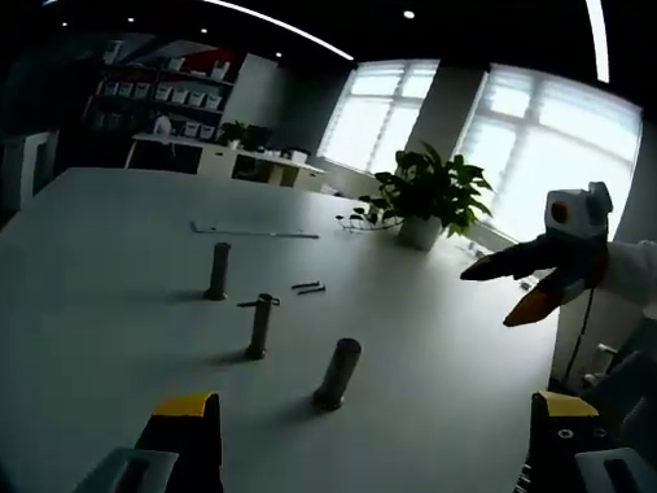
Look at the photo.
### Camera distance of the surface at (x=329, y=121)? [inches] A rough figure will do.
170 inches

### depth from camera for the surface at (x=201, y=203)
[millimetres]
630 millimetres

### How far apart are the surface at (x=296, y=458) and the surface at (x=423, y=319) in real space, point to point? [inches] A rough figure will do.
13 inches

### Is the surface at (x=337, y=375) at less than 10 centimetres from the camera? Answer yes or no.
no

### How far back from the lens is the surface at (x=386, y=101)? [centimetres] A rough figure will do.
345 centimetres

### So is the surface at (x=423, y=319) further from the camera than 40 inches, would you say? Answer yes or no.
no

